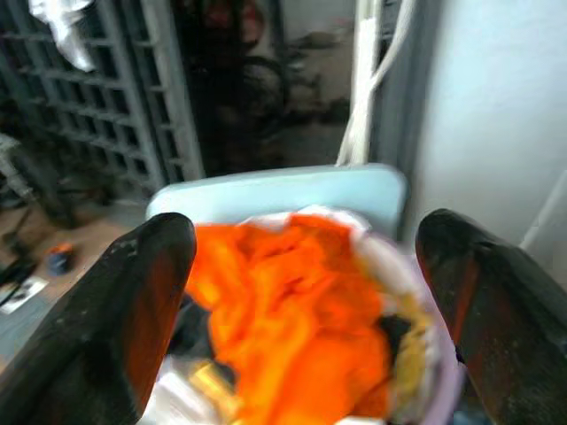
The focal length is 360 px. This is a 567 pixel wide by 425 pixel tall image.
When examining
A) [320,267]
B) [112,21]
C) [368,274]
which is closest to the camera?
[320,267]

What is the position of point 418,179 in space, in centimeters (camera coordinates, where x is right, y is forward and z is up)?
(33.7, 92.2, 8.0)

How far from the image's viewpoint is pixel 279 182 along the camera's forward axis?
52.7cm

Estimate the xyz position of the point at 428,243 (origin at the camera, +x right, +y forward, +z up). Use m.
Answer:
(0.038, 0.096, -0.009)

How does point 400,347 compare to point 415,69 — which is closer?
point 400,347

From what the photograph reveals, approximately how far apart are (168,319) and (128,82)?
1.310 m

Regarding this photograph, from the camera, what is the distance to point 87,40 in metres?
1.227

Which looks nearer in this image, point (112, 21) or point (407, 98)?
point (407, 98)

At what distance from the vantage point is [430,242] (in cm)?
9.5

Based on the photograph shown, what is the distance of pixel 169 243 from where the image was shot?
84 millimetres

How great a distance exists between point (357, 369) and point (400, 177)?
33.4 centimetres

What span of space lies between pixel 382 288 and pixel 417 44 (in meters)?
0.523

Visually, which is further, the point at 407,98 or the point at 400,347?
the point at 407,98

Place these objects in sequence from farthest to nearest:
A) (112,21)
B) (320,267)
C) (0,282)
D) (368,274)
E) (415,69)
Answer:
(0,282)
(112,21)
(415,69)
(368,274)
(320,267)

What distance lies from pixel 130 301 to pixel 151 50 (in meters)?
1.286

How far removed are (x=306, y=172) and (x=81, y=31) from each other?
3.712 ft

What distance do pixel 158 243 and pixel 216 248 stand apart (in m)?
0.319

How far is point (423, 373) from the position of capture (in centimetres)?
36.2

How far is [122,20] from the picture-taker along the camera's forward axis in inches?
43.53

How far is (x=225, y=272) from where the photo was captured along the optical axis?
36.6 centimetres

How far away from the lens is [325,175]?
1.739 feet

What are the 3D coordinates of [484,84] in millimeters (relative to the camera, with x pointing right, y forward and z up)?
(408, 743, 261)

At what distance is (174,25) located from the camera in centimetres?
102.7
